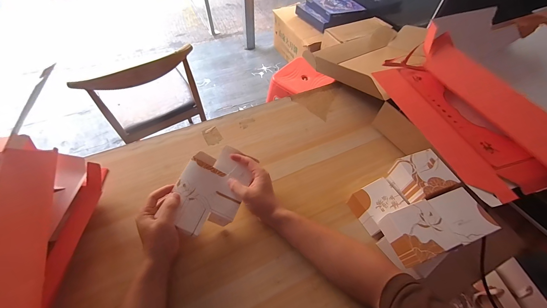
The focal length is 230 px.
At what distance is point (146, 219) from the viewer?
41.4cm

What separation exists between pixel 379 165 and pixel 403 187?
0.10 m

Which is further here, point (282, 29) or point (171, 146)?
point (282, 29)

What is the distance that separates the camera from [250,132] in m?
0.64

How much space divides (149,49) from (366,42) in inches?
80.45

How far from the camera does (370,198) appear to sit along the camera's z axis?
1.585 ft

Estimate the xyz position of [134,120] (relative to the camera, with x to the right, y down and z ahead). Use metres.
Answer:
(-0.629, -0.152, 1.059)

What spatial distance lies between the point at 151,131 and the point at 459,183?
1.15 meters

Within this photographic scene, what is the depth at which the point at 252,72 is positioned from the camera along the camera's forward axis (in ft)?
6.57

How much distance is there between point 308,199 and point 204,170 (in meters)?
0.24

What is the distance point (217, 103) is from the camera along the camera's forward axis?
1.75m

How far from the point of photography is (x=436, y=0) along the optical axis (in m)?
1.45

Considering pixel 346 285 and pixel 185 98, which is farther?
pixel 185 98

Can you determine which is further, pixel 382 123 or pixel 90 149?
pixel 90 149

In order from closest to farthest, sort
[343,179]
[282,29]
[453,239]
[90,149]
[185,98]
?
[453,239]
[343,179]
[185,98]
[90,149]
[282,29]

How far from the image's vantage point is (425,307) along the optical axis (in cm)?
31.2

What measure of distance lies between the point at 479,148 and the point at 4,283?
2.724 ft

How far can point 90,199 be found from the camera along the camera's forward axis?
47.3 cm

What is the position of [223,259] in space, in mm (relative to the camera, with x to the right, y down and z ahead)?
(-98, 205, 456)

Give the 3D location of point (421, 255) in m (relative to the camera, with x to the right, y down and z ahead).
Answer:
(0.235, 0.161, 0.369)

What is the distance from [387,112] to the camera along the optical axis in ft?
1.95

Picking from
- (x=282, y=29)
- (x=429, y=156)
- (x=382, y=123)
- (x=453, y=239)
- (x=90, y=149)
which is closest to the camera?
(x=453, y=239)

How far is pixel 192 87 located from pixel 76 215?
2.435 ft
